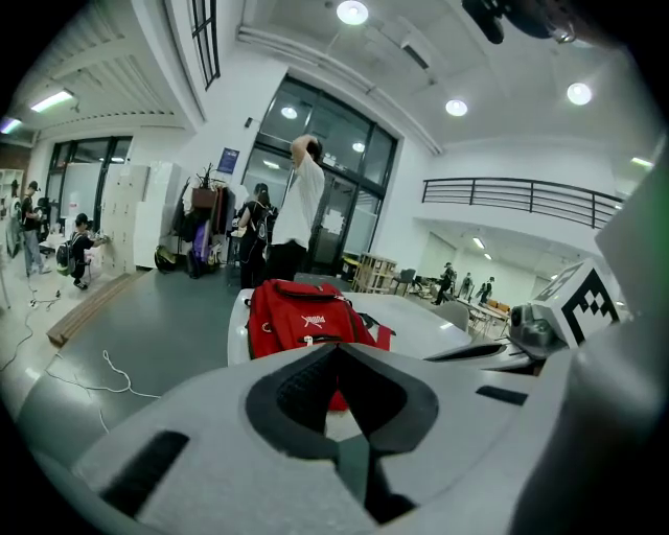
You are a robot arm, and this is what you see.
I want to know how far the backpack at (309, 318) is from the camera. Report lengths in meters. Tell me briefly.
0.43 m, roughly.
Give me the depth of the spot at (400, 264). Report lengths in meters. Tell me briefly.
About 4.73 m.
Length of the straight line joining the spot at (332, 312) and the backpack at (309, 318)? Report lengths in meters. Tell me briefly.
Straight line: 0.08 m.
Find the distance between the spot at (345, 161) and the camera. Report lengths in meters. Tell me briefly.
3.31 m or so.
For this image, determine the depth of the spot at (250, 222). Report lengths in meters. Answer in a sentence.
It's roughly 1.63 m from the lens.
